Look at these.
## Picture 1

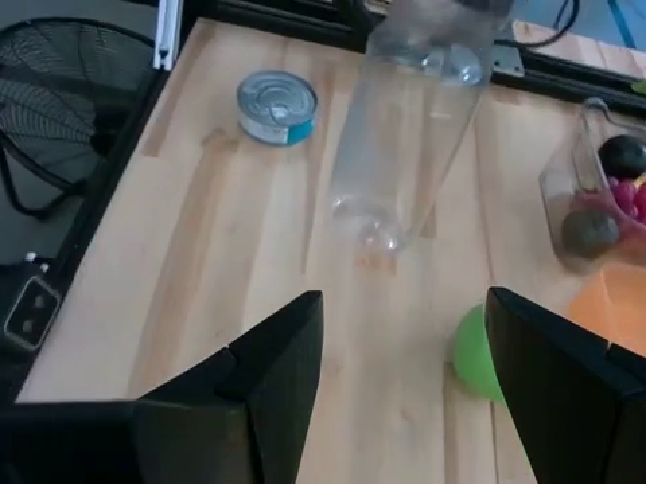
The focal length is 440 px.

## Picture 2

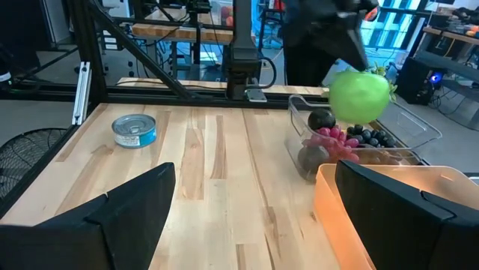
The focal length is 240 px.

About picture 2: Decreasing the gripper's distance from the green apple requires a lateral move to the right.
